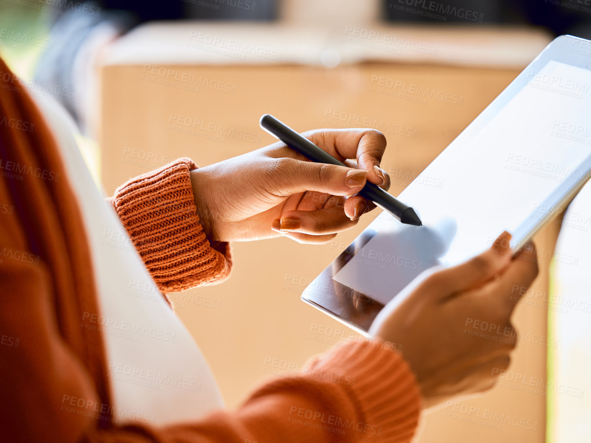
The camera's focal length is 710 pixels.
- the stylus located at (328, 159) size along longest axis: 13.9 centimetres
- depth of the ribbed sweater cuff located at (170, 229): 49.7 centimetres
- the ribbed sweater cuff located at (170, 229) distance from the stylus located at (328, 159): 12.2 centimetres
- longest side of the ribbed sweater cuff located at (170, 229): 8.7 centimetres
